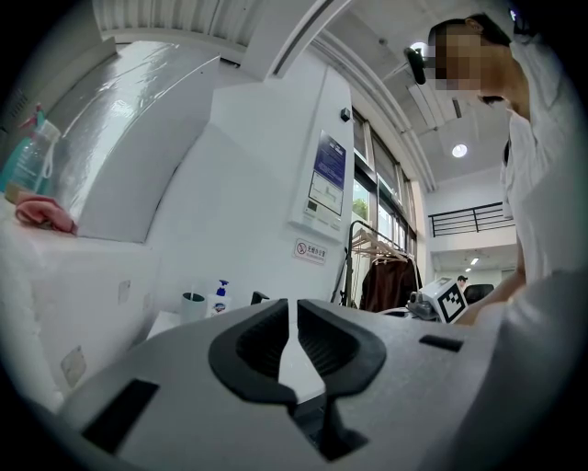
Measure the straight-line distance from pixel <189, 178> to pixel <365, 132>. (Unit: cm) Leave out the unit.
367.6

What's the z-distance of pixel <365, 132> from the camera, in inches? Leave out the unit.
102.0

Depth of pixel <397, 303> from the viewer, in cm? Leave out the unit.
97.6

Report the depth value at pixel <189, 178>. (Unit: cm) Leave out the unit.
51.3

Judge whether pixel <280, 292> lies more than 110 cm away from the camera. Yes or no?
no

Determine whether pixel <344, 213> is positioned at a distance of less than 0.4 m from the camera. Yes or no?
no

